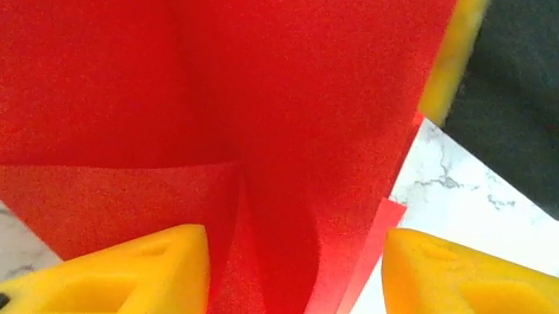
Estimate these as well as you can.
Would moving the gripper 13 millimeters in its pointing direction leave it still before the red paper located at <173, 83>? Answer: yes
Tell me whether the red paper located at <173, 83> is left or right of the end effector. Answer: left
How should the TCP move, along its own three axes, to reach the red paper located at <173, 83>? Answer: 28 millimeters to the left; 26 millimeters up; 23 millimeters forward
